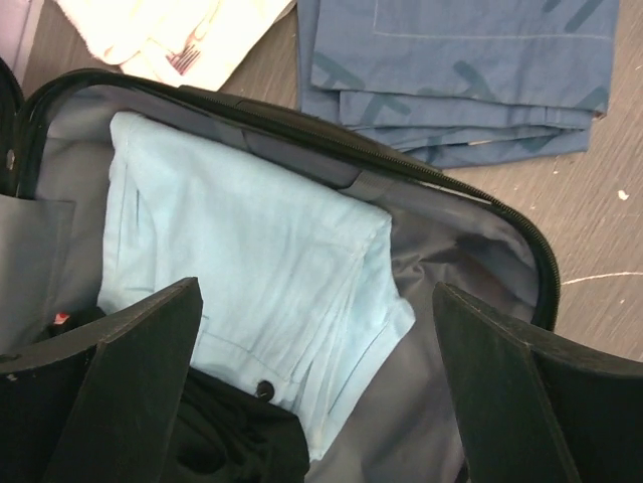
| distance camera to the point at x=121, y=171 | 0.334 meters |
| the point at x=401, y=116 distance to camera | 0.321 meters |
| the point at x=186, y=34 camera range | 0.347 meters |
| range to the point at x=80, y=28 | 0.365 meters |
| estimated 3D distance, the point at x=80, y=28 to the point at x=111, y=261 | 0.220 meters |
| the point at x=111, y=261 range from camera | 0.382 meters |
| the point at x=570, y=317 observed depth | 0.353 meters |
